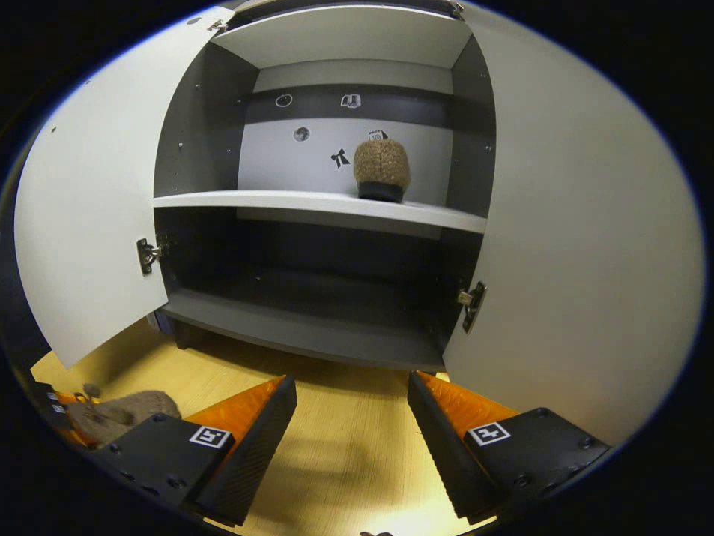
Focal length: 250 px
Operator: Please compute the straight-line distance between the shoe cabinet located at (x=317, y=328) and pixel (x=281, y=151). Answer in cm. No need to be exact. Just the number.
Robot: 45
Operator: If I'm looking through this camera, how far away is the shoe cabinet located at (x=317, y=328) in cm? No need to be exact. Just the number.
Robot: 32
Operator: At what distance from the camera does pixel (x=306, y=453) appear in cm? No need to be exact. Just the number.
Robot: 22
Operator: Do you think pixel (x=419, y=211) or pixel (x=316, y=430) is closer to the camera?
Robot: pixel (x=419, y=211)
